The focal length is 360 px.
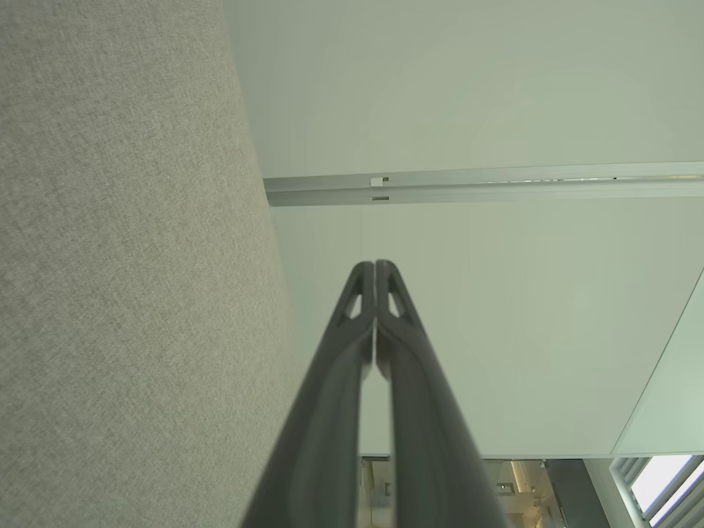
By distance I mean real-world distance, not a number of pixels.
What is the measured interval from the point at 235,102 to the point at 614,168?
2.219 ft

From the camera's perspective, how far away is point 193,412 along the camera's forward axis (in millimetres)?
250

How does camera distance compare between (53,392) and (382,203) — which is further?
(382,203)

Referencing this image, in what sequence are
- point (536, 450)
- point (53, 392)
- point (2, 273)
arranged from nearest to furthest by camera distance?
point (2, 273), point (53, 392), point (536, 450)

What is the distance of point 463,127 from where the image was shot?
644mm

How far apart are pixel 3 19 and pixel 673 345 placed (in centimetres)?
122.7

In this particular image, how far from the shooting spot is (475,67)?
58.6cm

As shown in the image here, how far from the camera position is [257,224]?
38.1 cm

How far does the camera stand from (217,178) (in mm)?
289

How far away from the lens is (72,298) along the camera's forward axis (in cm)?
16.0

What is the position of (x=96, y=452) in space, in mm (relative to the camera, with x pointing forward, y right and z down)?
(172, -121, 90)

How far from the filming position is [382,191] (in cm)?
73.7

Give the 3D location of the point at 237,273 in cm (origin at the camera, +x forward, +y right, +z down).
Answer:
(32.0, -10.0, 0.7)

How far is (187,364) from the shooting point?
0.24 metres

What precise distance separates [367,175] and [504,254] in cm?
34.8

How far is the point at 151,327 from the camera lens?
209 mm

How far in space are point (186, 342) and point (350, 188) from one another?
0.55 metres

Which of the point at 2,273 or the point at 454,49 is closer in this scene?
the point at 2,273

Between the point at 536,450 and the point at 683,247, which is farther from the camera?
the point at 536,450

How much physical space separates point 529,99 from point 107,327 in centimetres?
68.5

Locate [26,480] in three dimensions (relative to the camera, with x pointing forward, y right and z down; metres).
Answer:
(0.140, -0.128, 0.086)

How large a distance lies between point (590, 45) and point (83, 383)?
2.479 ft

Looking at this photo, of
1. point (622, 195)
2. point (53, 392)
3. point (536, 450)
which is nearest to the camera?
point (53, 392)
